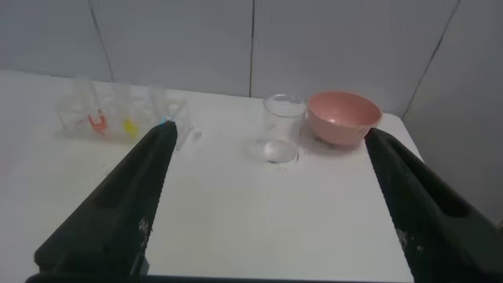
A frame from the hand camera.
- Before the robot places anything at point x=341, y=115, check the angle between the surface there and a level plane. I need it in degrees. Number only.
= 41
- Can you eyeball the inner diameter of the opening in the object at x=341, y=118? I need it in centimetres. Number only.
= 13.7
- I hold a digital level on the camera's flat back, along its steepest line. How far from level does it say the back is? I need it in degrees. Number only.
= 52
